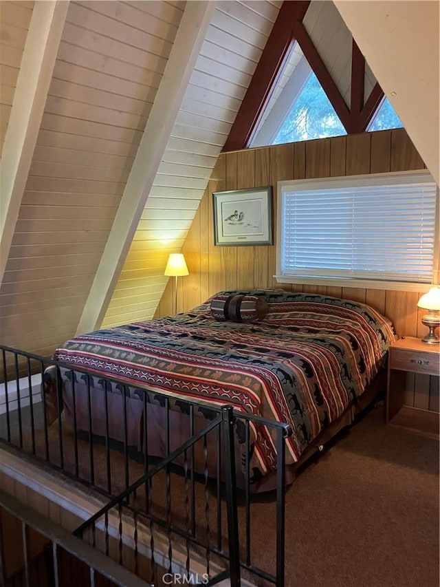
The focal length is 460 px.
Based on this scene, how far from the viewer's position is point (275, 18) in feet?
12.0

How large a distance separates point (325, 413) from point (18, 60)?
257 cm

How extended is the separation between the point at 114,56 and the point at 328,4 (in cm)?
184

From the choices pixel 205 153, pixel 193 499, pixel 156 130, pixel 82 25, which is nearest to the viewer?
pixel 193 499

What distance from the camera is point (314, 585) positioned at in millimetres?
1717

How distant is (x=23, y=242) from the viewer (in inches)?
129

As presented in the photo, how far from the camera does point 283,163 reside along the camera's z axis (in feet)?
13.0

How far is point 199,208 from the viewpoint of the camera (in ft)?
15.1

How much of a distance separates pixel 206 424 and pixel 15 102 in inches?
82.7

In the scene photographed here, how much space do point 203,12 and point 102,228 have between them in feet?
5.71

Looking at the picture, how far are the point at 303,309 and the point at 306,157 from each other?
4.22ft

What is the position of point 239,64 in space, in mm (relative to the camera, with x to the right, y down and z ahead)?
(160, -1864, 3715)

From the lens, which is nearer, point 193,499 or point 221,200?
point 193,499

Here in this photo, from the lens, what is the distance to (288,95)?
3941 millimetres

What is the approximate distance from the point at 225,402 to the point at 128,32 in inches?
88.7

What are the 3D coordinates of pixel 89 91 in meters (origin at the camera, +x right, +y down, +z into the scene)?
(-0.82, -1.26, 2.86)

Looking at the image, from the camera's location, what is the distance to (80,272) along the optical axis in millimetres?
3881

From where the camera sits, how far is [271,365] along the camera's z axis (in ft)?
7.77

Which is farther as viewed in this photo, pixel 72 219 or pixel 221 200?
pixel 221 200

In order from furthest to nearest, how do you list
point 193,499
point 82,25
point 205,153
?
1. point 205,153
2. point 82,25
3. point 193,499

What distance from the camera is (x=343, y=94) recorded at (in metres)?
3.62

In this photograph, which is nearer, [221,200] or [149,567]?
[149,567]

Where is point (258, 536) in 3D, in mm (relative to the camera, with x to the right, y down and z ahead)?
(168, 1050, 1975)
